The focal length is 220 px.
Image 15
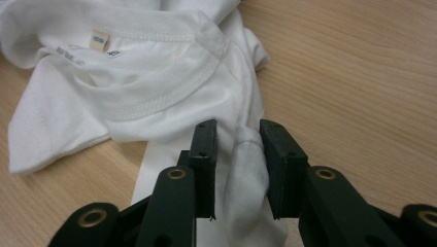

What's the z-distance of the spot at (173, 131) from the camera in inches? 4.1 inches
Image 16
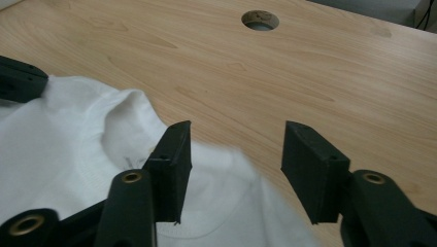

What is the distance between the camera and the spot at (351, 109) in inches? 8.2 inches
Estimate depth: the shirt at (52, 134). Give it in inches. 7.0 inches
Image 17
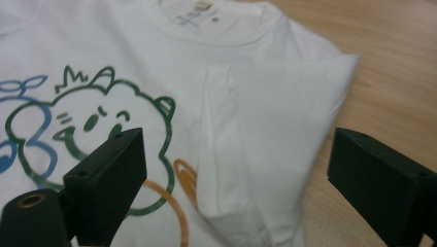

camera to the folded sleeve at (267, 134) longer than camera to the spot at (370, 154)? yes
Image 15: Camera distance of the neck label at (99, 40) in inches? 5.1 inches
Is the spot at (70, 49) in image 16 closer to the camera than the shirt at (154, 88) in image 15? no
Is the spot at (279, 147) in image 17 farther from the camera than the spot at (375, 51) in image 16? no
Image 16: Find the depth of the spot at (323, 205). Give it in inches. 2.9 inches
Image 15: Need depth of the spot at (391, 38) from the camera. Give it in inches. 6.5 inches
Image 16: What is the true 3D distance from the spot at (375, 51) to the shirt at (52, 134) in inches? 13.5 inches
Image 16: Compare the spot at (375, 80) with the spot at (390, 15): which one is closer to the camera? the spot at (375, 80)
